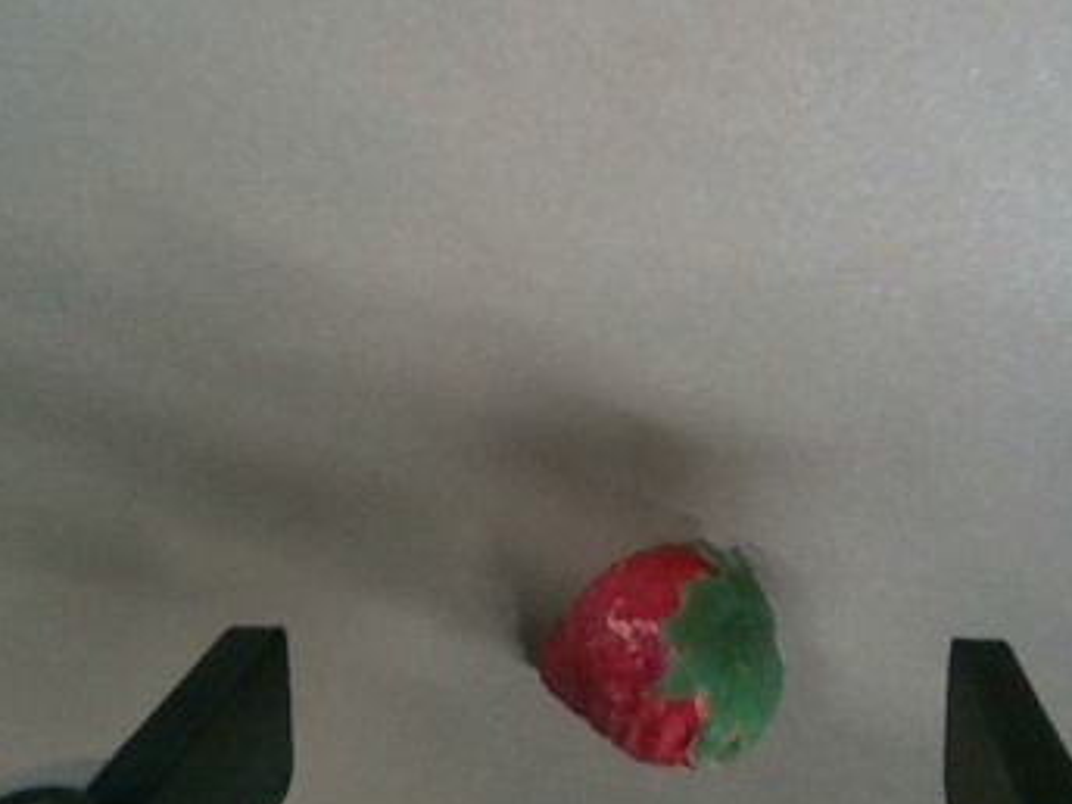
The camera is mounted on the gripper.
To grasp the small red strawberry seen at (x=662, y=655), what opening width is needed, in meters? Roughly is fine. I'd estimate 0.03 m.
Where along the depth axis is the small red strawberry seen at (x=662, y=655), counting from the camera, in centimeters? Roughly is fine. It's 17 cm away.
